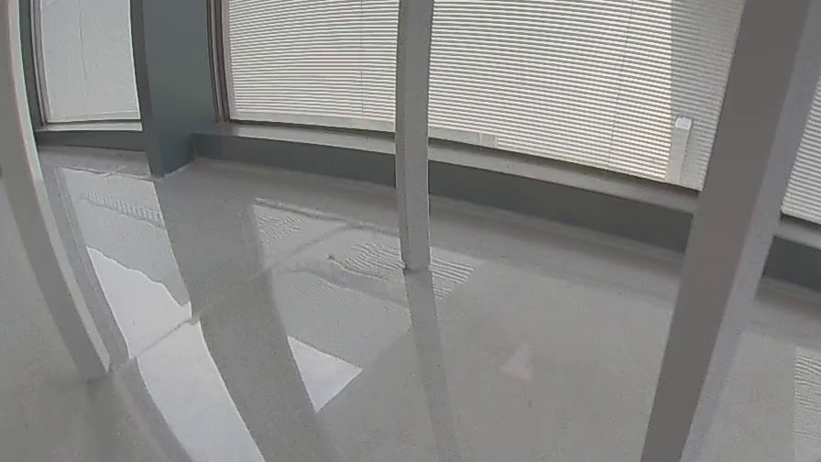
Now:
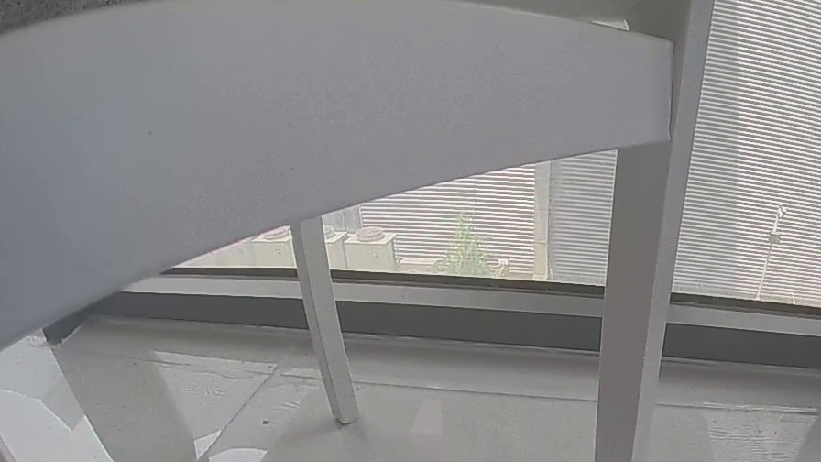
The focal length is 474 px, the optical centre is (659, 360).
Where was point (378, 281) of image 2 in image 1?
[483, 153]
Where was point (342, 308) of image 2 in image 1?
[444, 173]
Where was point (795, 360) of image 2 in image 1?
out of view
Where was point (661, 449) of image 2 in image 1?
[760, 369]
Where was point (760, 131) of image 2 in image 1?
out of view
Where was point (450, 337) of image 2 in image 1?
[549, 219]
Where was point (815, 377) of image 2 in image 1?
out of view
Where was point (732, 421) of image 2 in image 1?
out of view
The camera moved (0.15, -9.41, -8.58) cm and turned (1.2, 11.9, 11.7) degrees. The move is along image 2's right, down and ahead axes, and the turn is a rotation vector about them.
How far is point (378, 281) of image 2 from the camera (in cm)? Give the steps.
Same point in image 1: (483, 153)
Lens distortion: too large to triangulate
Depth by eye ≈ 65.2 cm
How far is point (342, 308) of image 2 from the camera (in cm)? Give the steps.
Same point in image 1: (444, 173)
Lens distortion: too large to triangulate
Depth by eye ≈ 60.5 cm
